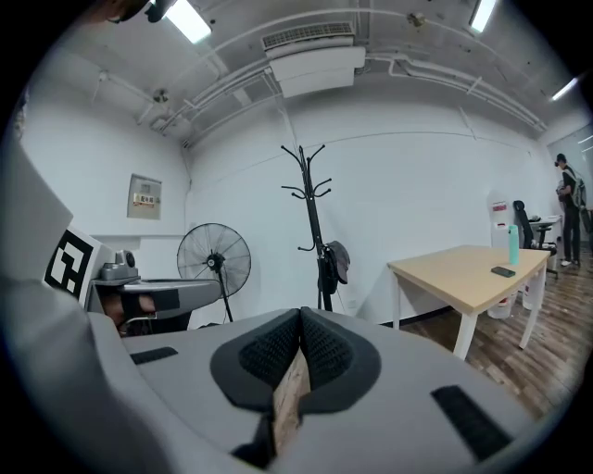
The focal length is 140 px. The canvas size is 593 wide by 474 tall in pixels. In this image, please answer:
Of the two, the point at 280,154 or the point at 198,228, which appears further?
the point at 280,154

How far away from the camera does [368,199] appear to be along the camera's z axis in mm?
1393

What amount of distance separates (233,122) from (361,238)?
2.654 m

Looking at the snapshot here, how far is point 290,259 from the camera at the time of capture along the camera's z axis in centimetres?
161.1

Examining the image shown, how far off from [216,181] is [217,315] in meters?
2.084

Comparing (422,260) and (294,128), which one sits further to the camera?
(294,128)

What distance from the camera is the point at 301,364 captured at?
3.644 ft

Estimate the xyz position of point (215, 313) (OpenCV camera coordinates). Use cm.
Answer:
(-133.8, 115.4, 193.5)

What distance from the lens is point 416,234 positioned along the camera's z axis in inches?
49.91

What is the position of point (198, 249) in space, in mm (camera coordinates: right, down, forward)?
(-1092, 87, 1355)

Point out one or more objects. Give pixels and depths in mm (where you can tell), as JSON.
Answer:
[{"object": "teal bottle", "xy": [512, 245]}, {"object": "coat stand", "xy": [315, 223], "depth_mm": 914}, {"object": "standing fan", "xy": [215, 259], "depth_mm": 1425}, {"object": "light tabletop", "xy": [469, 268]}]

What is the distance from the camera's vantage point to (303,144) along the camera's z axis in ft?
5.115

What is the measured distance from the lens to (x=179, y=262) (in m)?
1.210

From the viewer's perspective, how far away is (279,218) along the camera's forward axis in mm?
1635

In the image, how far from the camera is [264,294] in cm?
170.0

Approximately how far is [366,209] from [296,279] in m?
1.094

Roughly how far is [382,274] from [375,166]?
1198 millimetres

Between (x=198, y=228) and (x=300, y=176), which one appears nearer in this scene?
(x=198, y=228)
